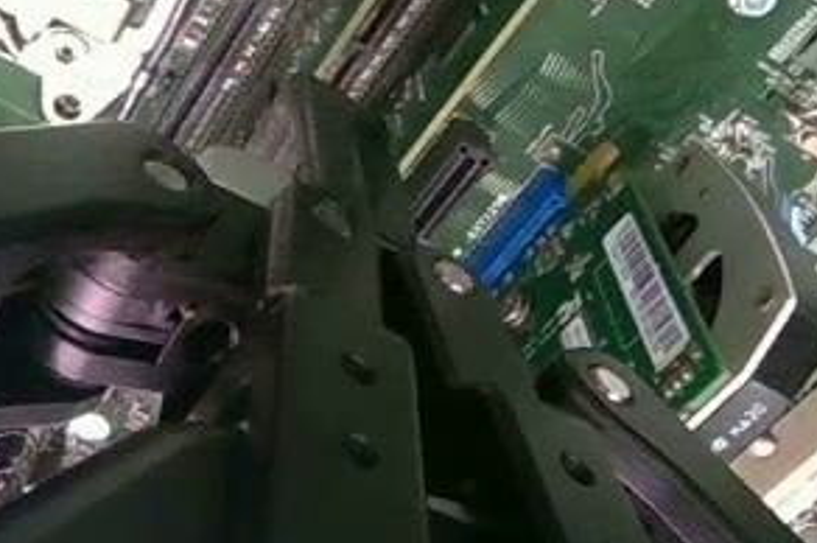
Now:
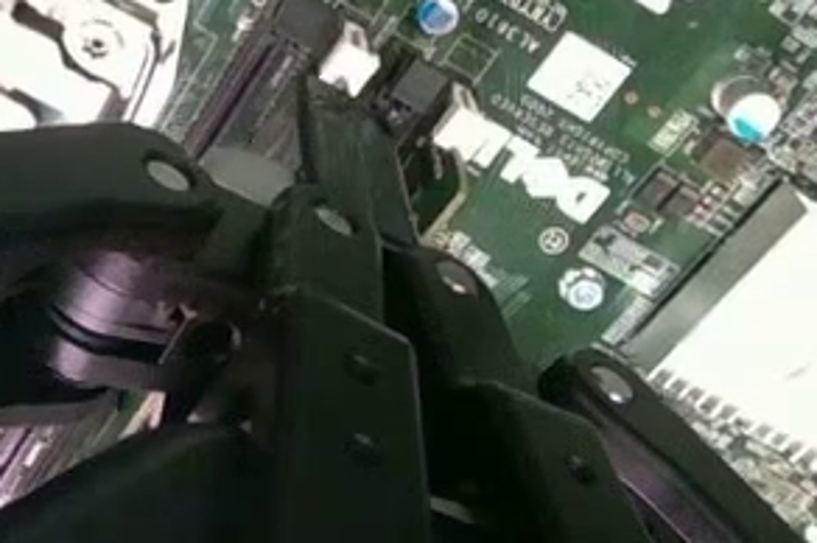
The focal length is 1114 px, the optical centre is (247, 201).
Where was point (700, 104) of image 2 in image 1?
out of view
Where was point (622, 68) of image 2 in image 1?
out of view
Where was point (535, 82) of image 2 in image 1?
out of view
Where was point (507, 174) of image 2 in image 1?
out of view
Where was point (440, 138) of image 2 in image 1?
out of view
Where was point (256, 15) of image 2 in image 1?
out of view
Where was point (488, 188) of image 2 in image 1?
out of view
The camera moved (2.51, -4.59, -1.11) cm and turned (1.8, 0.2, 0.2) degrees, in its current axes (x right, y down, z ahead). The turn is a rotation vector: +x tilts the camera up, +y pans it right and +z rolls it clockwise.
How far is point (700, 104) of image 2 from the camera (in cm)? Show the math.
Match in image 1: out of view, so can't triangulate
Depth ~ 18.5 cm
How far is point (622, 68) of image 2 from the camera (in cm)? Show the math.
Match in image 1: out of view, so can't triangulate
Depth ~ 18.2 cm
